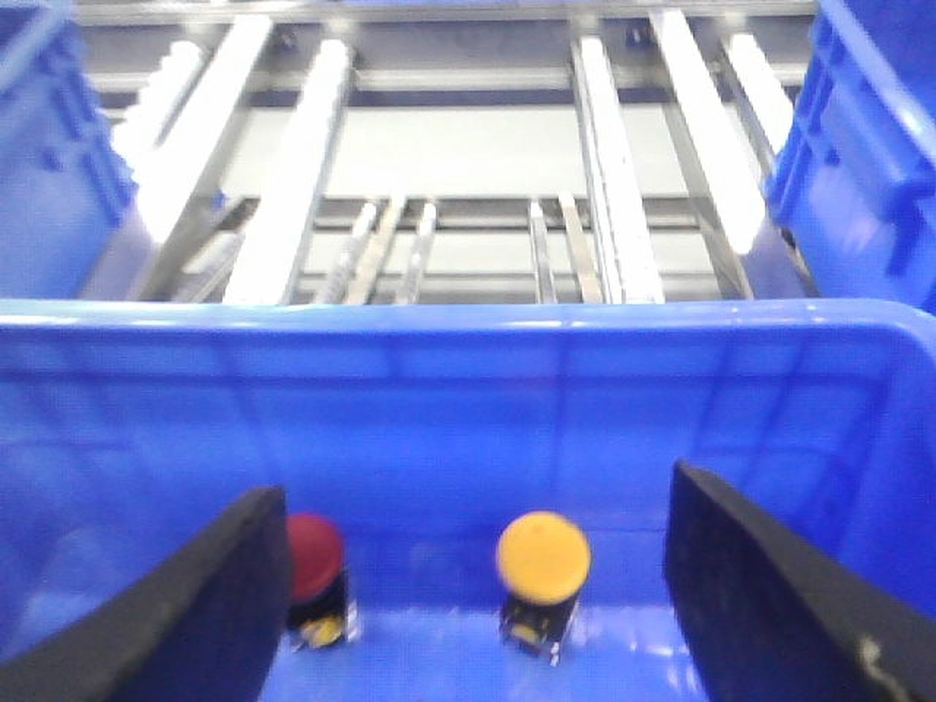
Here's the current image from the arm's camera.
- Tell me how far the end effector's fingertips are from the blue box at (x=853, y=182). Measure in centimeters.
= 41.2
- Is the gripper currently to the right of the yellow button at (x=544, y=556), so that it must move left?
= No
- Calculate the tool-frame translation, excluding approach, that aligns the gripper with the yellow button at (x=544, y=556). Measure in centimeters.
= right 3.1 / down 11.7
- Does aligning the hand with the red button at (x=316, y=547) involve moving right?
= No
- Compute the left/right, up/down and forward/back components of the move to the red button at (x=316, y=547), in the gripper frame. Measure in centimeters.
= left 6.4 / down 11.9 / forward 15.5
